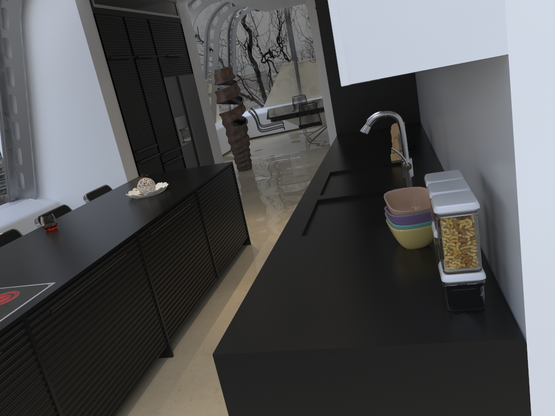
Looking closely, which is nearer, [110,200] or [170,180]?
[110,200]

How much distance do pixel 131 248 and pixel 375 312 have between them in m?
1.76

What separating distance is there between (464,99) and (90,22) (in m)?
4.61

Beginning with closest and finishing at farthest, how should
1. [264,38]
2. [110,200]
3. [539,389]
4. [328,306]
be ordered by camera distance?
[539,389]
[328,306]
[110,200]
[264,38]

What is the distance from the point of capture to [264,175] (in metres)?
7.94

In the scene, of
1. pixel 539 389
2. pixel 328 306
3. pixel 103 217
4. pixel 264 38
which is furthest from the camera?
pixel 264 38

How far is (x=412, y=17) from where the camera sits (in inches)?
39.1

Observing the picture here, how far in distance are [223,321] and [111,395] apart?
1.06m

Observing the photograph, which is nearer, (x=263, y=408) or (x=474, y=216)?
(x=474, y=216)

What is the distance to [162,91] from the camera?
645cm

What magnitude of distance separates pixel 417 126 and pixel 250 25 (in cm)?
875

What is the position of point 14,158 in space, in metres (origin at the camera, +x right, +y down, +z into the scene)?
(-3.04, -0.57, 5.56)

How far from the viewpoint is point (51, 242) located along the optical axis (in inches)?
116

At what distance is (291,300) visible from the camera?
1584 mm

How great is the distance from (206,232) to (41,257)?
134 centimetres

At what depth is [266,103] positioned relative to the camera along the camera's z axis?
42.9 ft

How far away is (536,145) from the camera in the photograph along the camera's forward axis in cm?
103

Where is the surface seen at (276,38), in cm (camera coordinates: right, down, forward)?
(-2, -434, 1226)

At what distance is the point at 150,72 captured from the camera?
6.20m

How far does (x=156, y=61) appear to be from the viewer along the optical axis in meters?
6.37

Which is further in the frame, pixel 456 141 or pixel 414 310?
pixel 456 141

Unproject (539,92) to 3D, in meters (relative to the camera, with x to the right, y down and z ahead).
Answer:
(0.54, -0.24, 1.00)

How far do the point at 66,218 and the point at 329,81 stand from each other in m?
2.70
